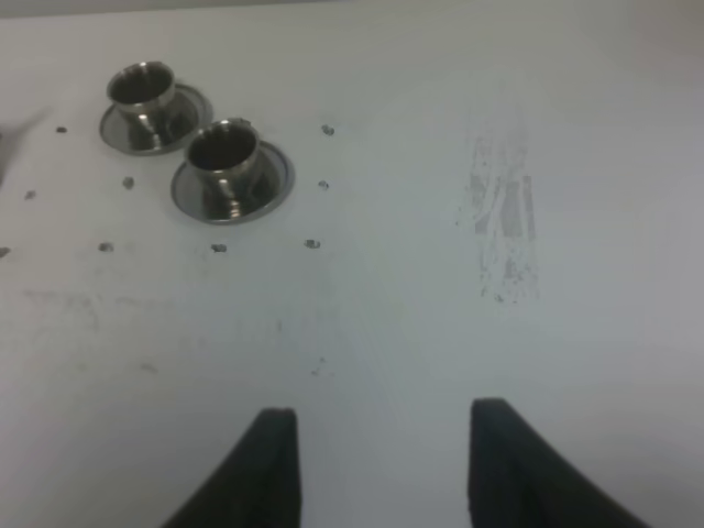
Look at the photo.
### Between the saucer @ x=268, y=187 and point x=601, y=327, how far is it? Reply in plain English.
Roughly 10.4 inches in a straight line.

### Between point x=52, y=64 and point x=114, y=457, how far is it? Reply in plain English.
Roughly 18.1 inches in a straight line.

### Between point x=208, y=496 and point x=415, y=325, how far is it? Reply in plain English.
Roughly 13.9 inches in a straight line.

### Between point x=162, y=397 and point x=409, y=224, how far is it? Reply in plain English.
Roughly 8.3 inches in a straight line.

### In this picture, how far from the camera is the saucer @ x=268, y=187? Reply in plain English.
I'd say 20.5 inches.

### how far away is point x=409, y=224 from the camera in this shot
Reply in plain English.
Close to 19.3 inches.

### Looking at this photo, what's the depth of point x=114, y=457? Reply in plain English.
Approximately 15.6 inches.

